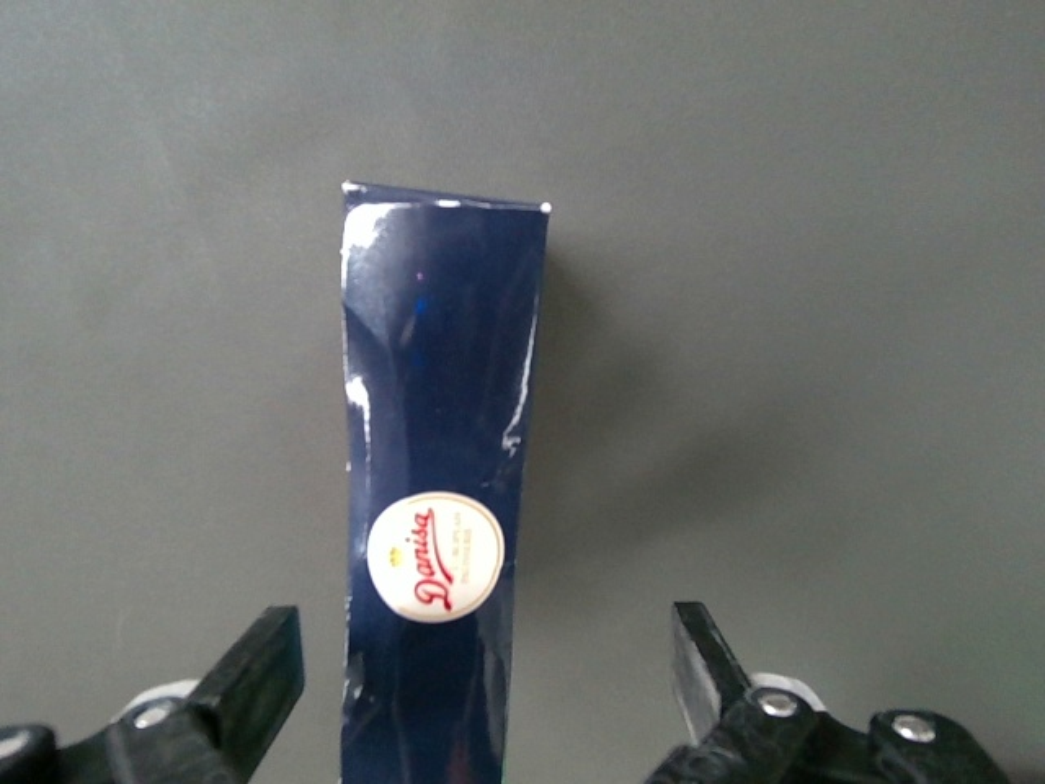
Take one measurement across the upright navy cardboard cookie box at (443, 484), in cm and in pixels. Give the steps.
True span ≈ 3.6 cm
Edge pixels: (348, 482), (521, 487)
Span in pixels = √((521 − 348)² + (487 − 482)²) = 173 px
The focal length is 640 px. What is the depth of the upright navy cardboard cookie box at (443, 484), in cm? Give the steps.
Distance = focal length × true span ÷ span in pixels = 640 × 3.6 ÷ 173 = 13.3 cm
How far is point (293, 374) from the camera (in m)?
0.246
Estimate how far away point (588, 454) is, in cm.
26.4
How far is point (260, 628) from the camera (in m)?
0.135
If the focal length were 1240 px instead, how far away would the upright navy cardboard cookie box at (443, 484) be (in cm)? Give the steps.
Distance = focal length × true span ÷ span in pixels = 1240 × 3.6 ÷ 173 = 25.8 cm
